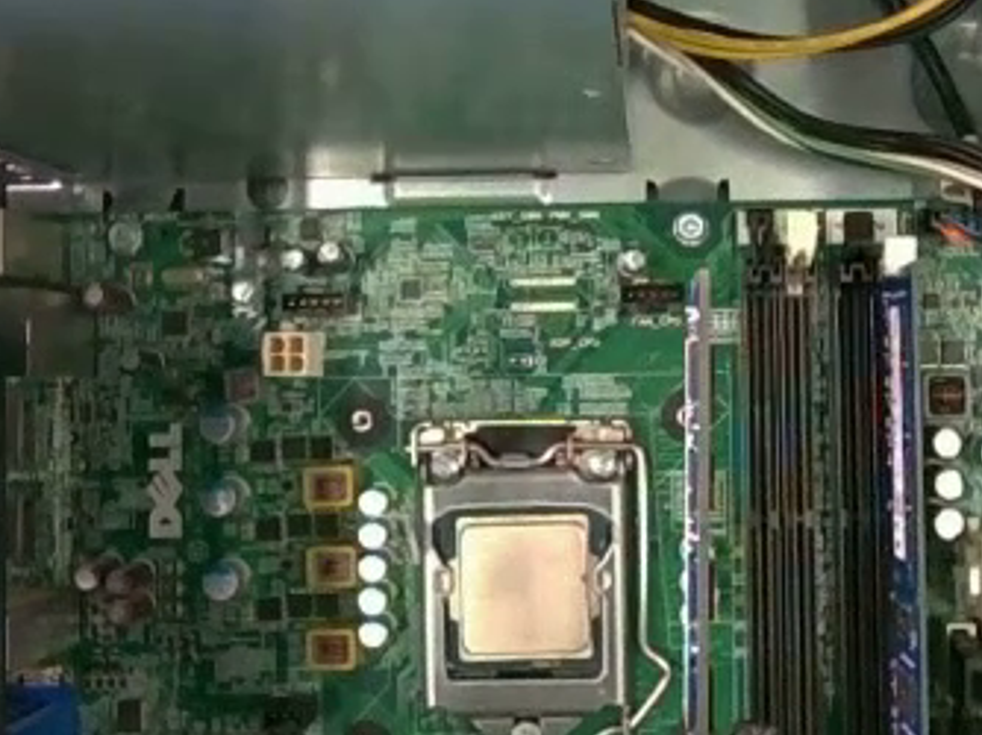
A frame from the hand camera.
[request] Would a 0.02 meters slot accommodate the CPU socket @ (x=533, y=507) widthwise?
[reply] No.
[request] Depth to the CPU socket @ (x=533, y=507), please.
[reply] 26.4 centimeters.
